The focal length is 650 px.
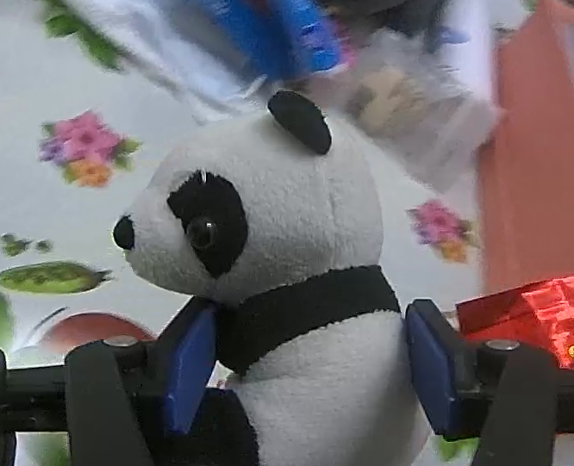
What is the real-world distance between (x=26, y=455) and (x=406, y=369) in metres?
0.201

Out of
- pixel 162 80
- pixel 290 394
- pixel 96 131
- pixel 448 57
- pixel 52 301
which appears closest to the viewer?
pixel 290 394

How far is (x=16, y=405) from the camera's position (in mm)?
90

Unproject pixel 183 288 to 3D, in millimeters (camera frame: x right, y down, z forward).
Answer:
(-23, 12, 143)

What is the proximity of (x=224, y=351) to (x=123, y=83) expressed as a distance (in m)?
0.310

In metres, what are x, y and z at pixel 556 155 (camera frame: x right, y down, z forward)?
(0.187, -0.051, 0.422)

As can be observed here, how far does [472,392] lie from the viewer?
0.102m

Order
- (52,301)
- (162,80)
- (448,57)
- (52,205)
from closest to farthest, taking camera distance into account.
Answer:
1. (52,301)
2. (52,205)
3. (162,80)
4. (448,57)

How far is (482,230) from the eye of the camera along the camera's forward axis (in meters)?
0.483

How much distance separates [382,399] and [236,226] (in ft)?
0.155

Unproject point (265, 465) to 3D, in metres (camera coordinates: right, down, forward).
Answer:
(-0.004, 0.047, 0.123)

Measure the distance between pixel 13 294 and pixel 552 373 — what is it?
0.272 metres

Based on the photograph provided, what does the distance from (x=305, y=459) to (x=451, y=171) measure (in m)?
0.393

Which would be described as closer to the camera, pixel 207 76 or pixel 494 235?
pixel 207 76

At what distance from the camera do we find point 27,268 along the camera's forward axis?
1.018 feet

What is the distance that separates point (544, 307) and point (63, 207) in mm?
249

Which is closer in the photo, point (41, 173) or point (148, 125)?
point (41, 173)

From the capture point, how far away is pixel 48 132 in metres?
0.361

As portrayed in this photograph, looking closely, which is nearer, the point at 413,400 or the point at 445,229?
the point at 413,400

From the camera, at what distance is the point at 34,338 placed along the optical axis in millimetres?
293

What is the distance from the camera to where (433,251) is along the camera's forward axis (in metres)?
0.447

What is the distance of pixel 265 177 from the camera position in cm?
13.7

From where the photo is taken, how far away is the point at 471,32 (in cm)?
55.2
